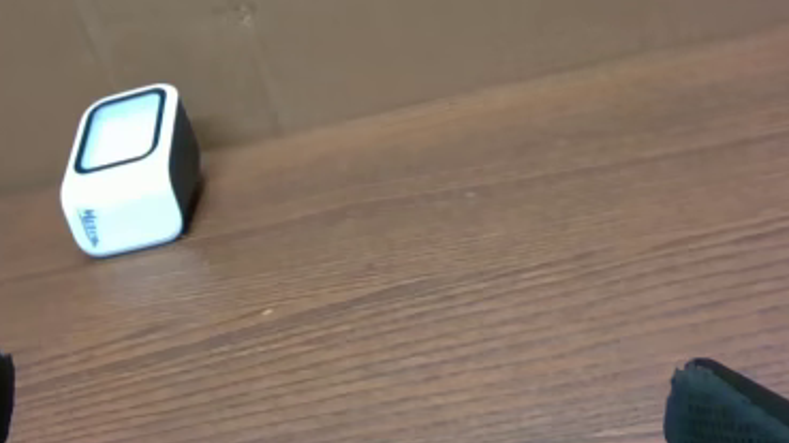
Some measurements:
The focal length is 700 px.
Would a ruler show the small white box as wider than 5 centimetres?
Yes
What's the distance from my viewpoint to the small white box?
52.6 centimetres
